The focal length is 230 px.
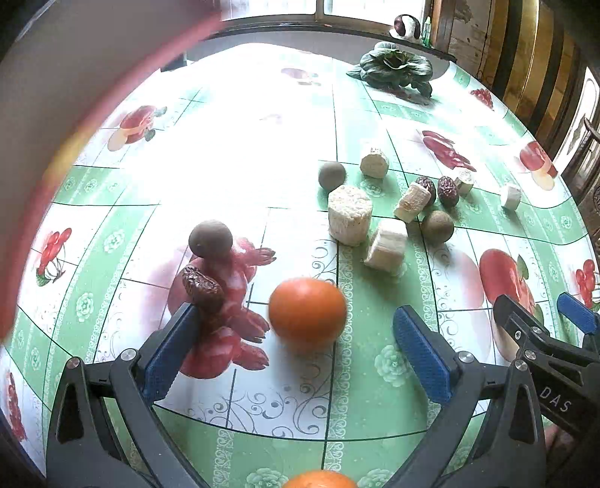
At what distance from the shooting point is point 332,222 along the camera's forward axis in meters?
0.13

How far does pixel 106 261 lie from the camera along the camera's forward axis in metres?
0.13

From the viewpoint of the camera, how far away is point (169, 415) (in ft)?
0.26

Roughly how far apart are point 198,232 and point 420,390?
5.77 inches

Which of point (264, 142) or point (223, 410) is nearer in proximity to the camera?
point (223, 410)

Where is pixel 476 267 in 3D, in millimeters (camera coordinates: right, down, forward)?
(130, 16, 130)

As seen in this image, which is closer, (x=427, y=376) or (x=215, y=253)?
(x=427, y=376)

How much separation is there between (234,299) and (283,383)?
2.03 inches

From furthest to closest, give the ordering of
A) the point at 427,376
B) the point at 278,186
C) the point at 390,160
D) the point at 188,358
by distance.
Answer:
the point at 390,160
the point at 278,186
the point at 188,358
the point at 427,376

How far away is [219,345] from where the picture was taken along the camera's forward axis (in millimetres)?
105

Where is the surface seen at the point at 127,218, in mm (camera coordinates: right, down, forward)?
(-144, -23, 156)

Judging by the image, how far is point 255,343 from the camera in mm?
107

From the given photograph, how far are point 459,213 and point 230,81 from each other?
14.51 inches

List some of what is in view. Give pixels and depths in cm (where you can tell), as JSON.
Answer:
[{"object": "orange", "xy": [308, 309], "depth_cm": 8.5}, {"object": "blurred red-edged box", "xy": [56, 124]}]

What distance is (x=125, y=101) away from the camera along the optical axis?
0.24 metres

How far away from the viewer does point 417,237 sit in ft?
0.48

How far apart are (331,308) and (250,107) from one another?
285mm

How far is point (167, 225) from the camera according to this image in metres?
0.15
